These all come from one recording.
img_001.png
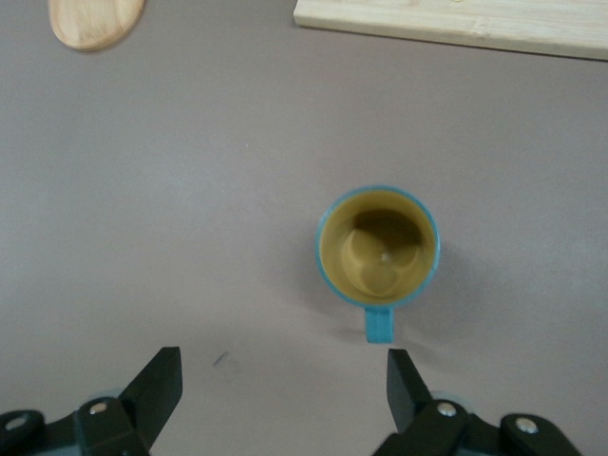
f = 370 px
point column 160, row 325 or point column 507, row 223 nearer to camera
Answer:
Point column 507, row 223 is nearer the lens.
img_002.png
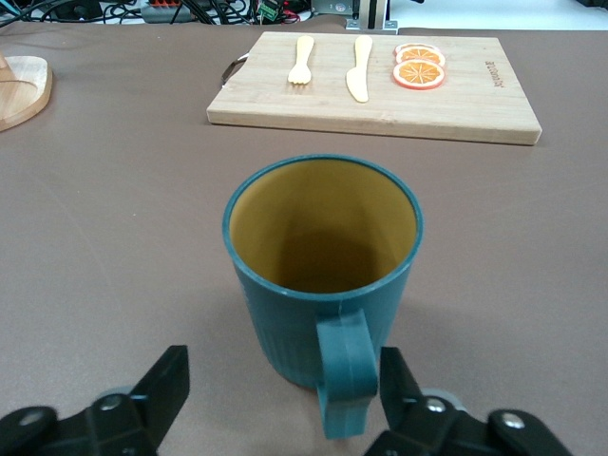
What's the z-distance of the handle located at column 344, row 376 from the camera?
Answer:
It's 0.121 meters away.
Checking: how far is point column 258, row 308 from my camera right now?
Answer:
Roughly 0.147 meters.
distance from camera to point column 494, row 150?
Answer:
0.344 meters from the camera.
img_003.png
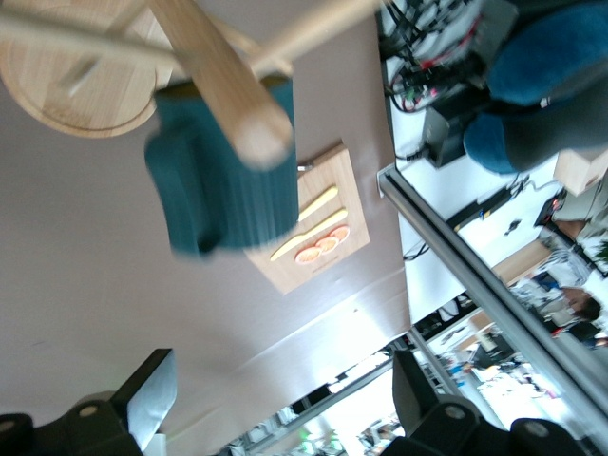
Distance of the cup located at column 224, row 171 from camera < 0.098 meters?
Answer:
No
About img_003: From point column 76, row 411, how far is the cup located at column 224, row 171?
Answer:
That's roughly 0.112 meters.
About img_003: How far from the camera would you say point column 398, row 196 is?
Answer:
The camera is 0.685 meters from point column 398, row 196.
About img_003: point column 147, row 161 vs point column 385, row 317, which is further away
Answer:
It's point column 385, row 317.
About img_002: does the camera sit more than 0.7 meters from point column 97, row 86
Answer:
No
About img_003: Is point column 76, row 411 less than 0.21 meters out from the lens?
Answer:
Yes
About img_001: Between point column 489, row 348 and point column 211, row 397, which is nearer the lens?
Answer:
Point column 489, row 348 is closer to the camera.
